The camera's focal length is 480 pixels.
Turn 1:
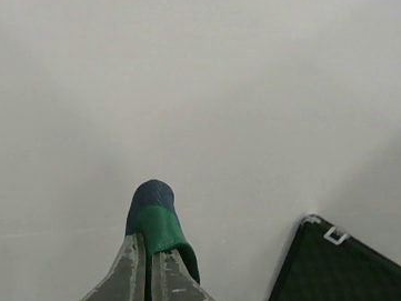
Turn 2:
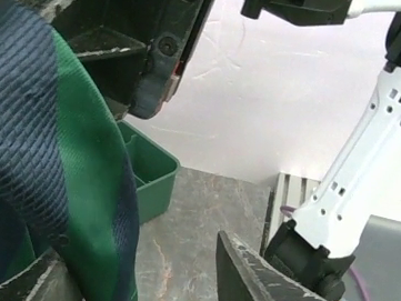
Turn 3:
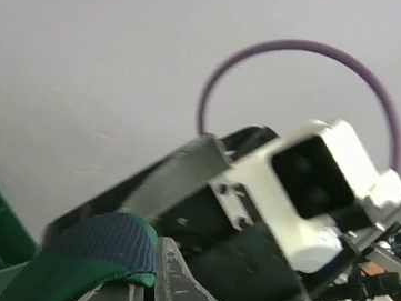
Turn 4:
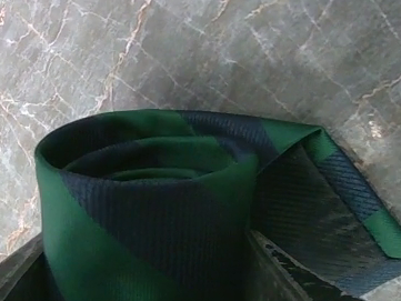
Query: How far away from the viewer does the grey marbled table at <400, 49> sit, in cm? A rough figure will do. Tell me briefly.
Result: I'd estimate 13 cm.
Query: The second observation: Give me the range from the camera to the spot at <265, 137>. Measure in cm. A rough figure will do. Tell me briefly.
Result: I'd estimate 85 cm.
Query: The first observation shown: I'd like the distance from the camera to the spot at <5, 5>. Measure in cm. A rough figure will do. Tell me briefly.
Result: Somewhere near 47 cm.
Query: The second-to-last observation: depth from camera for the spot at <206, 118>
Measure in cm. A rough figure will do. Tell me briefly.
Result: It's 80 cm away.
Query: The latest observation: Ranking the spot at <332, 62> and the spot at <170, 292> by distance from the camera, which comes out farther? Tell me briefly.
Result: The spot at <332, 62>, by depth.
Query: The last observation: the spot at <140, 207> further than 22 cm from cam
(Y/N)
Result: N.
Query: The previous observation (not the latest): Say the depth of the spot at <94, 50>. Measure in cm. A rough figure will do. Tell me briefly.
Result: About 76 cm.
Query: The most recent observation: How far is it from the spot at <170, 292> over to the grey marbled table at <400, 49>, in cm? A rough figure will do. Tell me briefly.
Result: About 9 cm, straight-line.
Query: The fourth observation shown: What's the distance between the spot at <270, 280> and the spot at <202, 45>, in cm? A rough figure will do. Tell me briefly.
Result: Around 8 cm, point to point.
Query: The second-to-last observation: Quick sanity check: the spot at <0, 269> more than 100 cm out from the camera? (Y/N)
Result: N.
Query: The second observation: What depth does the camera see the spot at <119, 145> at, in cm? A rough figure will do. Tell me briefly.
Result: Close to 11 cm.
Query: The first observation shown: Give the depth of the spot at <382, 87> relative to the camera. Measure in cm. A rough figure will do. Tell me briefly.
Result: About 68 cm from the camera.
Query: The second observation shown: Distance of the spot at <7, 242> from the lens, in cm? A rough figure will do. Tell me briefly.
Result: The depth is 12 cm.
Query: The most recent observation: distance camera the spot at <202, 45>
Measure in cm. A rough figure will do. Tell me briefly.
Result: Roughly 16 cm from the viewpoint.
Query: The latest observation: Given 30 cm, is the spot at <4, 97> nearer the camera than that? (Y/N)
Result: Y.
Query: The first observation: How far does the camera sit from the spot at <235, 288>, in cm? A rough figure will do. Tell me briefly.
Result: Somewhere near 81 cm.
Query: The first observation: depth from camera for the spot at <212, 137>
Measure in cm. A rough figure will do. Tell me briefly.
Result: Close to 63 cm.
